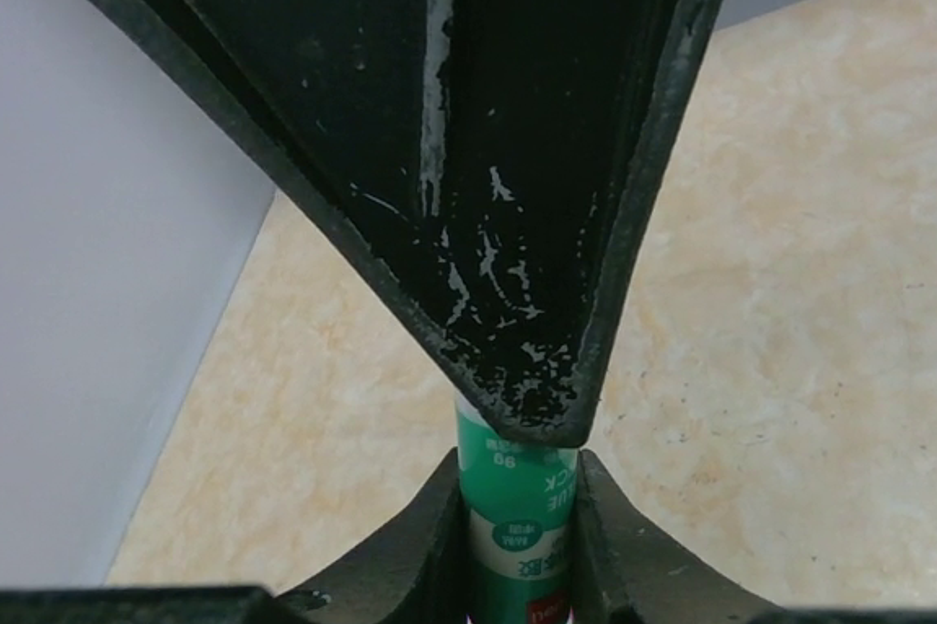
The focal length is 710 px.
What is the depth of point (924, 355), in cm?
34.4
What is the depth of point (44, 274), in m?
0.60
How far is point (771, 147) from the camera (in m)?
0.47
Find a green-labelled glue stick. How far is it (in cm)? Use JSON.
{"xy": [514, 476], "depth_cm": 10.5}
